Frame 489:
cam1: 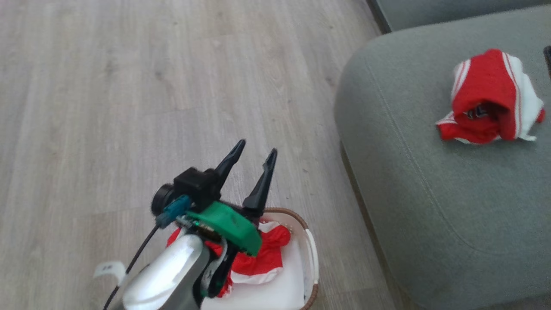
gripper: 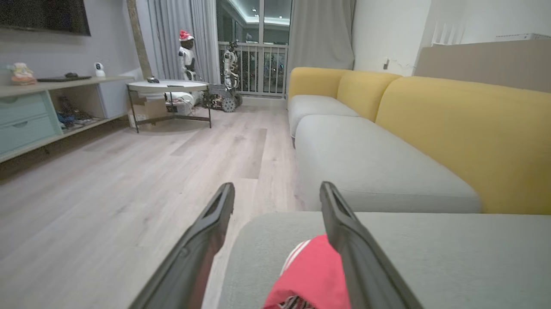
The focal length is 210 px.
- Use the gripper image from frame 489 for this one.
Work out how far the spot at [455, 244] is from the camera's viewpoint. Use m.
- Approximately 0.45 meters.
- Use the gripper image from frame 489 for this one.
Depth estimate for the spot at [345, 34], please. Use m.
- That's 3.23 meters.
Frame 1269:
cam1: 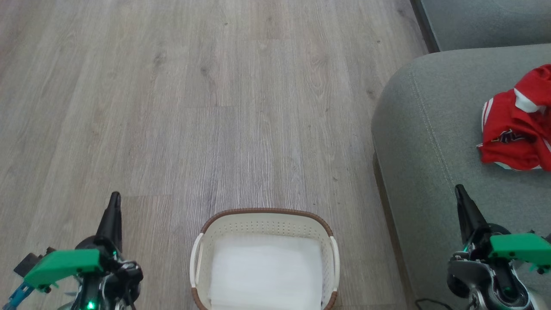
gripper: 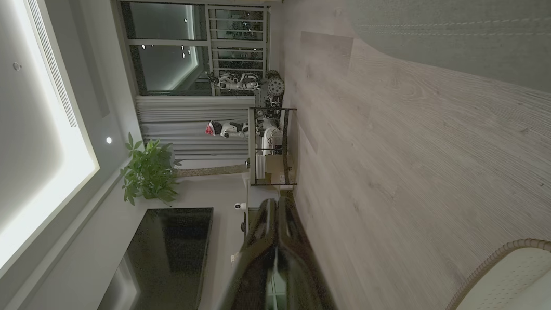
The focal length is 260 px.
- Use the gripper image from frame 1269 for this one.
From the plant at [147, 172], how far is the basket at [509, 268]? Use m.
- roughly 3.52 meters
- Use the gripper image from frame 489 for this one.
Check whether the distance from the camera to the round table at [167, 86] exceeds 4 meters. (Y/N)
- N
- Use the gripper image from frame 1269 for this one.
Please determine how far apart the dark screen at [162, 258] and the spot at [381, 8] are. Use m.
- Somewhere around 2.51 meters.
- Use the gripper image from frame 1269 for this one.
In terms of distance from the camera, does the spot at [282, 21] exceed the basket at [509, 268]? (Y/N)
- Y
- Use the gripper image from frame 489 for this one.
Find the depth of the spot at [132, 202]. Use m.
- Close to 1.13 meters.
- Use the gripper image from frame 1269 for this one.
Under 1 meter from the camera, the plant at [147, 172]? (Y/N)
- N
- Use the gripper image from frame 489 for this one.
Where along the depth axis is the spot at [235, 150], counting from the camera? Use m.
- Looks like 1.86 meters.
